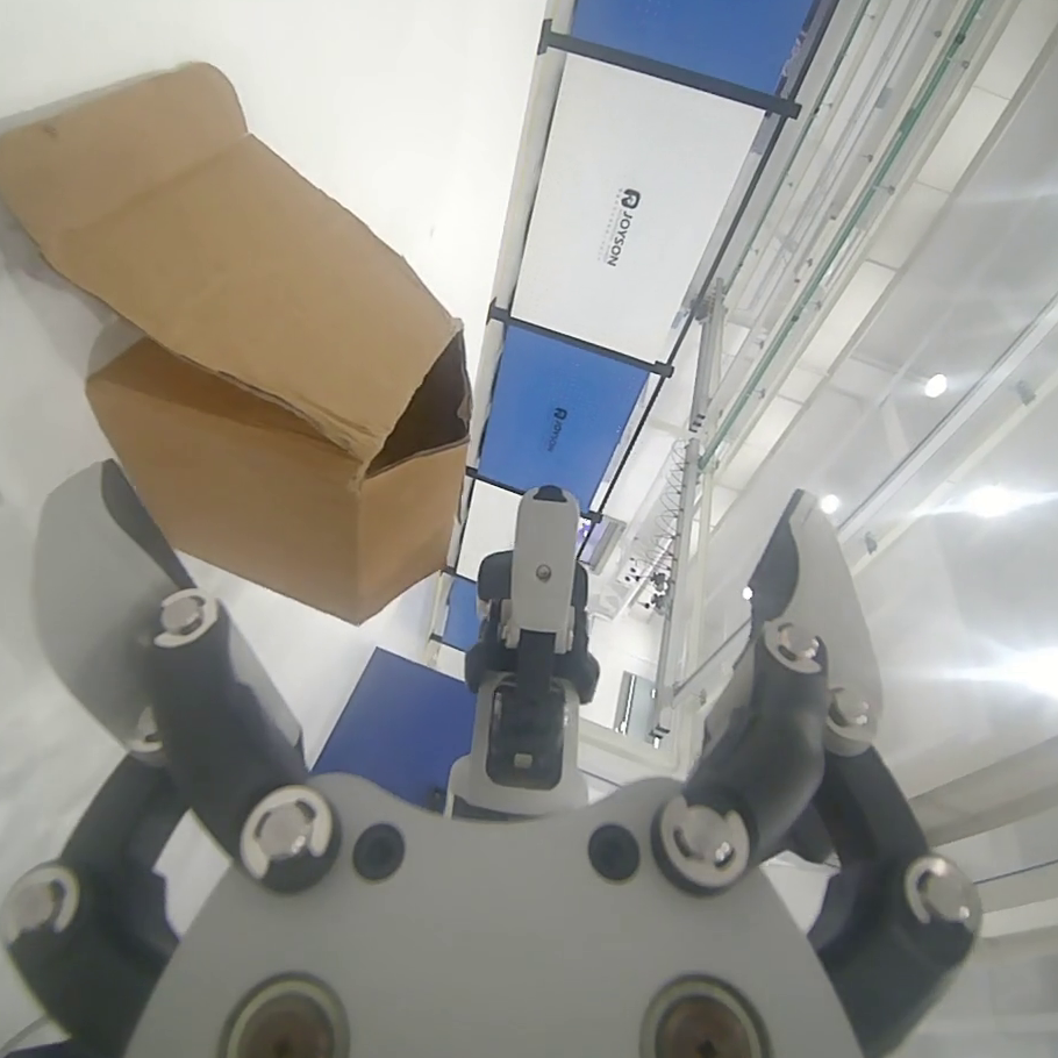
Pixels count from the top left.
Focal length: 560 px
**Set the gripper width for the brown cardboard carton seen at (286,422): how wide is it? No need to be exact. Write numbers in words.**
ten centimetres

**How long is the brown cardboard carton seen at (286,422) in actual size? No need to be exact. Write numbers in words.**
sixteen centimetres

